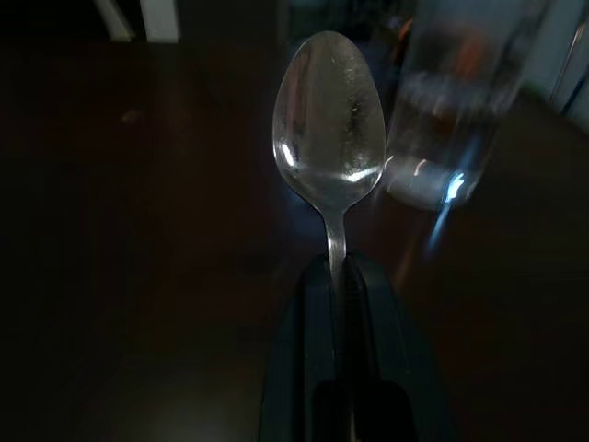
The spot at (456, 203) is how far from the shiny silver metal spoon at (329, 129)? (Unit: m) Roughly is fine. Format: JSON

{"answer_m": 0.18}

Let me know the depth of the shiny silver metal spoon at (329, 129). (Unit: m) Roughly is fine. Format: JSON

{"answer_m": 0.13}

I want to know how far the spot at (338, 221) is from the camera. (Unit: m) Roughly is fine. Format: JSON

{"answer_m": 0.12}

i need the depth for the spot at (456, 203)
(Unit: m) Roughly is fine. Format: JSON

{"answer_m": 0.27}

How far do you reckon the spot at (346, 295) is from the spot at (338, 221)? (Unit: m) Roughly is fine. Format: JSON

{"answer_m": 0.03}

